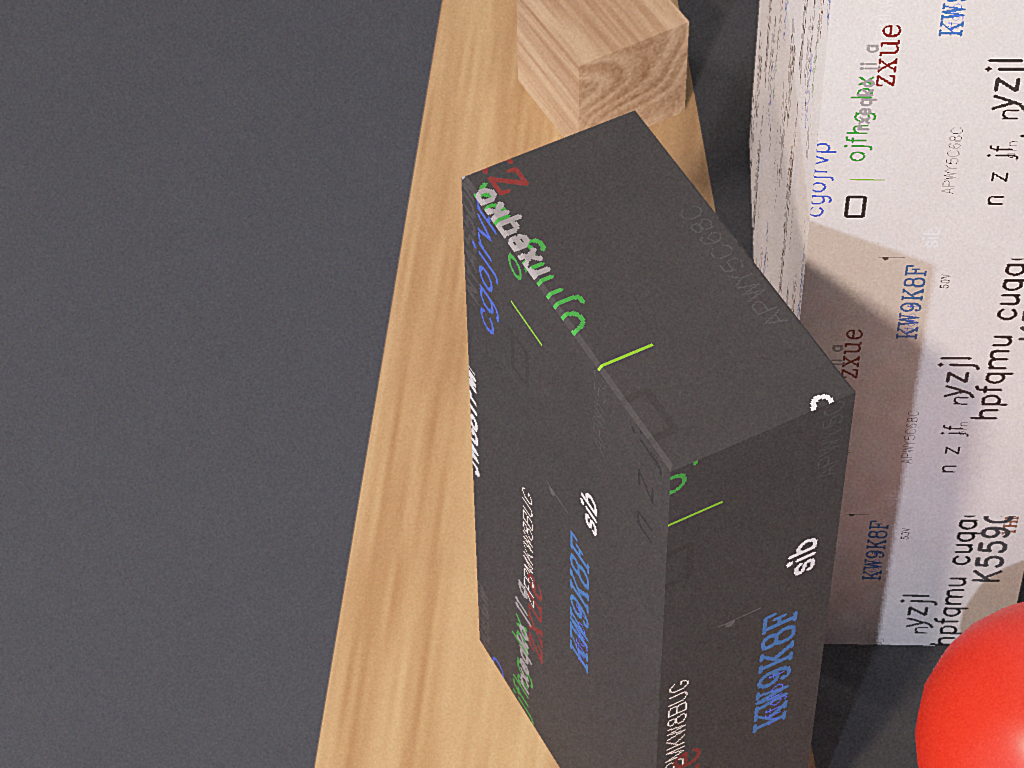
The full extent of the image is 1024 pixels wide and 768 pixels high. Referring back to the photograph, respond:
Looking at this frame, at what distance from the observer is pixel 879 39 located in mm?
509

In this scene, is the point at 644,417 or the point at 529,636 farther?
the point at 529,636

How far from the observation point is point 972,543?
2.052 ft

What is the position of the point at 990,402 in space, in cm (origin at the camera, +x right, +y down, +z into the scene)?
(10.0, 0.4, 58.7)

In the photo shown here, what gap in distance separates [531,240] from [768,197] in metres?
0.160

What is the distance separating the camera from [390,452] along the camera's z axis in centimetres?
69.6

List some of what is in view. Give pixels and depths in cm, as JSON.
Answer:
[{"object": "cube", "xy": [602, 59], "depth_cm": 73.7}]

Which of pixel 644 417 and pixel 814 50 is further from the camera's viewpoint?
pixel 814 50

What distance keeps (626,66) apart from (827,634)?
0.173m

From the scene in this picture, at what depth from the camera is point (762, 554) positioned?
0.529 m

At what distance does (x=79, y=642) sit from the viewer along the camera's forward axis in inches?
68.54

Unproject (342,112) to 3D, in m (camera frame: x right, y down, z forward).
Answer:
(-0.122, -0.195, 2.030)

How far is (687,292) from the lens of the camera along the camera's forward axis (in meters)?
0.519

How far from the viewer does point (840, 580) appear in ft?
2.092

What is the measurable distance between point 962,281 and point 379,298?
4.497 feet

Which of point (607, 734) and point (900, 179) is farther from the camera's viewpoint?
point (607, 734)

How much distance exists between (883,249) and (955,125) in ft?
0.118

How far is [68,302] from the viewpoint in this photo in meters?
1.918
